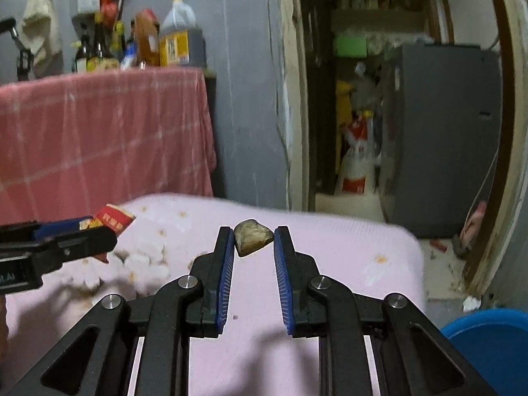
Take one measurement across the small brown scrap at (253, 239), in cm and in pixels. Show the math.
Actual span ≈ 1.7 cm
Endpoints: (245, 220), (258, 250)
Apparent span = sqrt((258 - 245)^2 + (250 - 220)^2) = 33 px
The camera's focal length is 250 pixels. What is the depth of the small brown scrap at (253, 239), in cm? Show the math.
Distance from the camera = focal length * actual span / apparent span = 250 * 1.7 / 33 = 12.9 cm
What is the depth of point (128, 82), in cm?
43.0
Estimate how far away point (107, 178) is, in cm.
41.4
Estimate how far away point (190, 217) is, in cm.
35.3
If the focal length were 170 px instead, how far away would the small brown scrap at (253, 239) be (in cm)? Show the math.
Distance from the camera = focal length * actual span / apparent span = 170 * 1.7 / 33 = 8.8 cm
